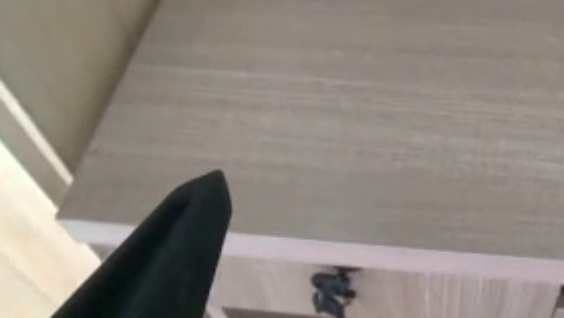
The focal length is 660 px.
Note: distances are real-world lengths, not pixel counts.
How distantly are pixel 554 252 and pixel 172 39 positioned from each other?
32.3 cm

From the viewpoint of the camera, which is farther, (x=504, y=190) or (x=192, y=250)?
(x=504, y=190)

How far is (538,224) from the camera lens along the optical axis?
383 mm

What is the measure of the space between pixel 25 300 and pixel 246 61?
0.335m

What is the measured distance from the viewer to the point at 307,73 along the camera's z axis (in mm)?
493

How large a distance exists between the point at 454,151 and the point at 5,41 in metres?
0.273

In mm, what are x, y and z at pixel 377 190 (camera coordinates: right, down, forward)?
(61, 20, 419)

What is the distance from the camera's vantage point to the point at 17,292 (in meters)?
0.664

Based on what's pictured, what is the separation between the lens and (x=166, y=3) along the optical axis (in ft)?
1.853

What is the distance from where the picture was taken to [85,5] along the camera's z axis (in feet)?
1.637

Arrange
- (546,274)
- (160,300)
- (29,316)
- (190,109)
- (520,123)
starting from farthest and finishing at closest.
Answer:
1. (29,316)
2. (190,109)
3. (520,123)
4. (546,274)
5. (160,300)

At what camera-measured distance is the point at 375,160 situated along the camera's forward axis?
43.4cm

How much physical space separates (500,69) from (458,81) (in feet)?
0.108

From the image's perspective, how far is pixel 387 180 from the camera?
1.387 ft

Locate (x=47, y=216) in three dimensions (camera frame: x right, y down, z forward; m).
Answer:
(-0.161, 0.042, 0.517)

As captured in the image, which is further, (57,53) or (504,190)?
(57,53)

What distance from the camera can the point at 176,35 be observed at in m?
0.539

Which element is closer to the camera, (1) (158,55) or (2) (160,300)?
(2) (160,300)

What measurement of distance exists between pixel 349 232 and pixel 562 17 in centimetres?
24.7

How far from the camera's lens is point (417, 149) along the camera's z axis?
433 millimetres

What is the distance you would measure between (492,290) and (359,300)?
4.01 inches

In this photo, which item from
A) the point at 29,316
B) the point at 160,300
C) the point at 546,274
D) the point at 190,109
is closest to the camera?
the point at 160,300

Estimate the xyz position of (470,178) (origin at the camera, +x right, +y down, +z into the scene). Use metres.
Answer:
(0.119, 0.012, 0.413)
